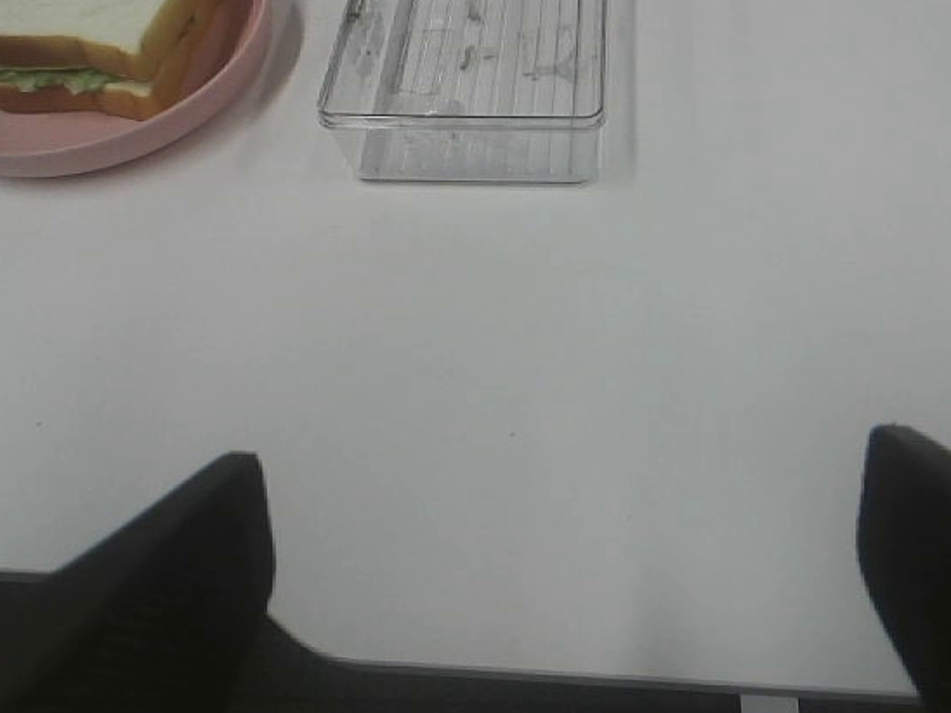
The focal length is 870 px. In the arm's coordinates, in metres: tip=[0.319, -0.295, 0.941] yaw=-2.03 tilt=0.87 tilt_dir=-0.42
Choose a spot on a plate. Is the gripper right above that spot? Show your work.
Plate: pixel (85, 141)
Where the gripper would land: (559, 656)
Gap right in the image ≈ -0.223 m
Gap up in the image ≈ 0.227 m
Image right, in the arm's axes = (cos(yaw), sin(yaw)) = (cos(-2.03), sin(-2.03)) = (-0.443, -0.896)
Image up, in the arm's axes = (-sin(yaw), cos(yaw)) = (0.896, -0.443)
Move = gap right · image right + gap up · image up = -0.223 · (-0.443, -0.896) + 0.227 · (0.896, -0.443) = (0.302, 0.099) m
Target = tip + move = (0.319, -0.295) + (0.302, 0.099) = (0.621, -0.196) m
Distance to move = √(0.302² + 0.099²) = 0.318 m
Lined up (within 0.02 m)? 0.318 ≥ 0.02, so no
